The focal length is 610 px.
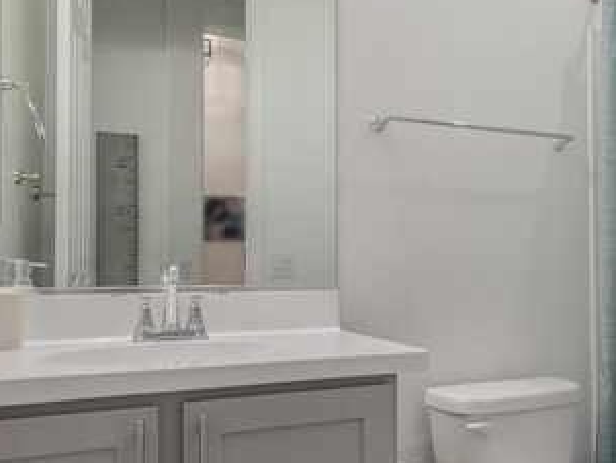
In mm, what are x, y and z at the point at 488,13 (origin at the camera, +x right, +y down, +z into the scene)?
(529, -637, 1741)

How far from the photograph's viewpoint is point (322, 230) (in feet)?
5.25

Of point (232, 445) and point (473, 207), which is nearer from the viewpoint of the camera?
point (232, 445)

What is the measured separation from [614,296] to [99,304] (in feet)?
4.44

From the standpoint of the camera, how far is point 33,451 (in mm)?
973

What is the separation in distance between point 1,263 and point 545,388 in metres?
1.30

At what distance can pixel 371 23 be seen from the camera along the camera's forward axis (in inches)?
65.3

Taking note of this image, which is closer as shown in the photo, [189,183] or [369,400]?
[369,400]

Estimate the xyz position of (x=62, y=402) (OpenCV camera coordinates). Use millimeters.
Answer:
(-353, 257, 993)

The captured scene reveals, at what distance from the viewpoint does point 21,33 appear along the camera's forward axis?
1.51m

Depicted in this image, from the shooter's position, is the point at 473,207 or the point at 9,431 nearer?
the point at 9,431

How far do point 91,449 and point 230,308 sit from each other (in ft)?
1.91

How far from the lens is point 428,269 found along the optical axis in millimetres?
1652

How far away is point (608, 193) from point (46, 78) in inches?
58.0

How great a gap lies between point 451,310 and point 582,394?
536mm

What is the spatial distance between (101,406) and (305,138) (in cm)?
85

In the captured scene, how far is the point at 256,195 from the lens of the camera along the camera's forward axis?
1.59 metres

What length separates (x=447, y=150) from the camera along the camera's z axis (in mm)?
1683

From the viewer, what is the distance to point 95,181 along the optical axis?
5.09ft

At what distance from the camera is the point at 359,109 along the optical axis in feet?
5.37

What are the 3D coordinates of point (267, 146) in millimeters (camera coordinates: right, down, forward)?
(-89, -211, 1601)
